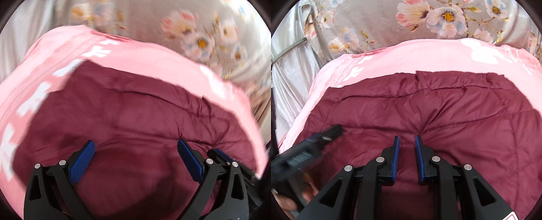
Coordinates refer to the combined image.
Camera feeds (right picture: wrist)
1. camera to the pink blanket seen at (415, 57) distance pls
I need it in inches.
14.1
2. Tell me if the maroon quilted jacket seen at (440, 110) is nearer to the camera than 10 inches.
Yes.
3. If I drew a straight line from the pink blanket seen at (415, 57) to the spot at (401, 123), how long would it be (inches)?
12.6
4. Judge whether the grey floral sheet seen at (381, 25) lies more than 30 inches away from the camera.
No.
